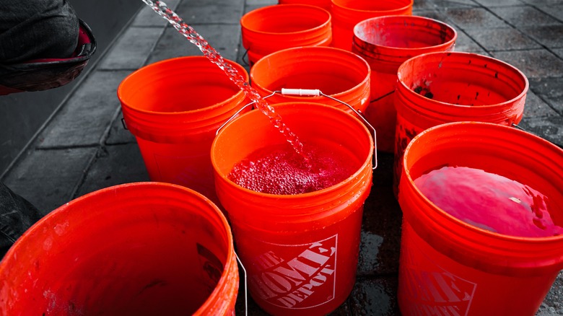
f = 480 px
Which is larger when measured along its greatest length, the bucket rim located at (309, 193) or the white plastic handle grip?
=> Physically, out of the white plastic handle grip and the bucket rim located at (309, 193), the larger is the bucket rim.
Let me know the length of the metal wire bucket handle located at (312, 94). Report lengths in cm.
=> The longest measurement of the metal wire bucket handle located at (312, 94) is around 28.5 centimeters.
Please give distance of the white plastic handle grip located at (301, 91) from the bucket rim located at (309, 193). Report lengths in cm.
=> The white plastic handle grip located at (301, 91) and the bucket rim located at (309, 193) sit about 32.0 centimeters from each other.
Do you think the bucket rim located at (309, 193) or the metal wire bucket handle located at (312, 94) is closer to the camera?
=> In this photo, of the bucket rim located at (309, 193) and the metal wire bucket handle located at (312, 94), the one closer to the camera is the bucket rim.
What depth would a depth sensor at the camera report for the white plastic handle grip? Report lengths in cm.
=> The white plastic handle grip lies at roughly 105.1 centimeters from the camera.
